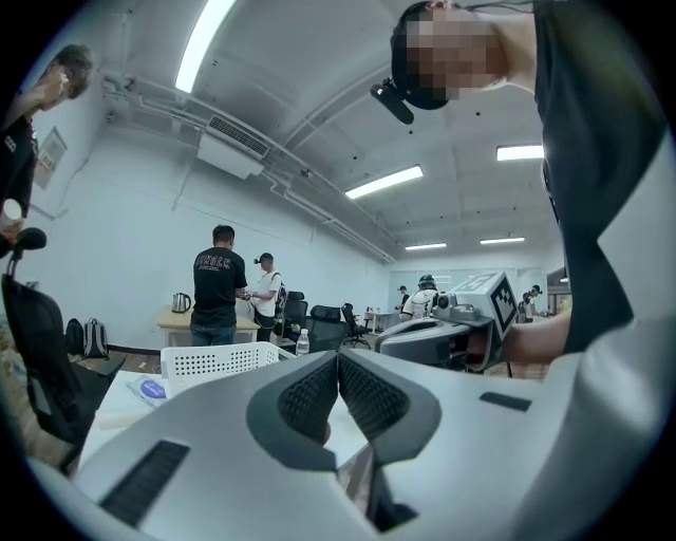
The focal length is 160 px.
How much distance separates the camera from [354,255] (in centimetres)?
475.9

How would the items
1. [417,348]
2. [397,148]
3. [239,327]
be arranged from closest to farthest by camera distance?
[417,348] < [239,327] < [397,148]

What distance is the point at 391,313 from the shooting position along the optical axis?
213.82 inches

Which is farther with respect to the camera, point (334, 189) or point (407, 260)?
point (407, 260)

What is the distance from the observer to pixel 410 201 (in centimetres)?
373.1

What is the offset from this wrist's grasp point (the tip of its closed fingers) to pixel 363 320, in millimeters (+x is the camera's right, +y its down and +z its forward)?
(821, 1496, 4647)

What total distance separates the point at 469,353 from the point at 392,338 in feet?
0.314

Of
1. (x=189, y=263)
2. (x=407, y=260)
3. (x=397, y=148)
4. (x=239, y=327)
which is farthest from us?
(x=407, y=260)

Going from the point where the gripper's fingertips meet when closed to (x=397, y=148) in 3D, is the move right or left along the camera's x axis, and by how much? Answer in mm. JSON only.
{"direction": "right", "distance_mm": 1046}

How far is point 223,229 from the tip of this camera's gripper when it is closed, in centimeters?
152.8

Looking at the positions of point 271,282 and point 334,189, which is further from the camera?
point 334,189

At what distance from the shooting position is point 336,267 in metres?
4.159

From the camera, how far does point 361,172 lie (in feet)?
9.744

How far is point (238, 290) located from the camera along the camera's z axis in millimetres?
1237

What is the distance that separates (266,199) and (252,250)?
3.439 feet

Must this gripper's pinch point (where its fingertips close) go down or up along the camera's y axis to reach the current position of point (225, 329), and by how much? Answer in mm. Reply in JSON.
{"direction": "down", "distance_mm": 414}

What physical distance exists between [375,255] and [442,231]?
2.516 meters

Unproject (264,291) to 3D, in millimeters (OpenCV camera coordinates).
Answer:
(-1055, 298, 2192)

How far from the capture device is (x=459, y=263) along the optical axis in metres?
4.585

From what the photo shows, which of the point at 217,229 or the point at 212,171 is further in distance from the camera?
the point at 212,171

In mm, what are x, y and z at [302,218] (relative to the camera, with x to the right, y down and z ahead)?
(-764, -1168, 3394)

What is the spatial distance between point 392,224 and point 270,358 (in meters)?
5.360

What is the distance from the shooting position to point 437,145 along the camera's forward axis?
2028 mm

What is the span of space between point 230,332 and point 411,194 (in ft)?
14.070

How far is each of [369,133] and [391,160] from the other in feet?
2.334

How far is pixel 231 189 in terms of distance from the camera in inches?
88.53

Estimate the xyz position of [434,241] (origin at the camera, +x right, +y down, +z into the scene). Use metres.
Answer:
(3.594, -1.079, 5.283)
